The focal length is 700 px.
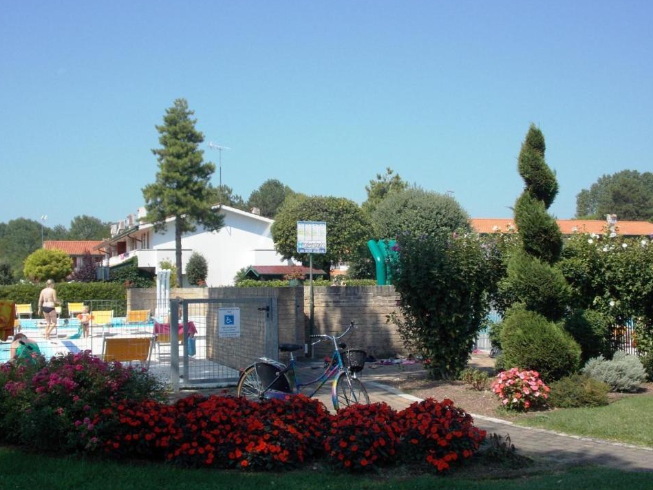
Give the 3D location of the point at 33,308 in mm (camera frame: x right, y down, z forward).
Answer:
(-14297, 3106, 34283)

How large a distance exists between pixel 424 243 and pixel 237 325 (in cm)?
364

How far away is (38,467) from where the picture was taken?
5.95 m

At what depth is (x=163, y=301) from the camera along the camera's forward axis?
57.6 feet

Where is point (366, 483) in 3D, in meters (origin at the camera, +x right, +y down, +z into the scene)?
(0.33, 1.96, 5.75)

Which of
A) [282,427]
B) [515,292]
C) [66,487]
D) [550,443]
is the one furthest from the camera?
[515,292]

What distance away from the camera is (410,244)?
484 inches

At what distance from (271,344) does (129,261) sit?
47.2m

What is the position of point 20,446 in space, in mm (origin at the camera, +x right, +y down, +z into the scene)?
(-2956, 1950, 6784)

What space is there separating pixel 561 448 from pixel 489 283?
539cm

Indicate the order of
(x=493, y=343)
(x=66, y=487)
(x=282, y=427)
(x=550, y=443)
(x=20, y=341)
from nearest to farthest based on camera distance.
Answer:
(x=66, y=487)
(x=282, y=427)
(x=550, y=443)
(x=20, y=341)
(x=493, y=343)

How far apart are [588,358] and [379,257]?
911cm

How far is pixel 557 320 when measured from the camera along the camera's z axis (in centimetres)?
1107

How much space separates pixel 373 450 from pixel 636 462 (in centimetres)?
264

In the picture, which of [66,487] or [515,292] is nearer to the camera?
[66,487]

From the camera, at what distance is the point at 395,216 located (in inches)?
1425

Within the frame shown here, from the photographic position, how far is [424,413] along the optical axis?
6.60 metres

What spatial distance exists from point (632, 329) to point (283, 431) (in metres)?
8.49

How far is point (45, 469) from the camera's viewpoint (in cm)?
593

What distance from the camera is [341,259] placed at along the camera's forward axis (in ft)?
127

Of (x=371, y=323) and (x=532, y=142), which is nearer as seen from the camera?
(x=532, y=142)

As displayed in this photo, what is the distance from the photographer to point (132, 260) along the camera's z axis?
54641 mm
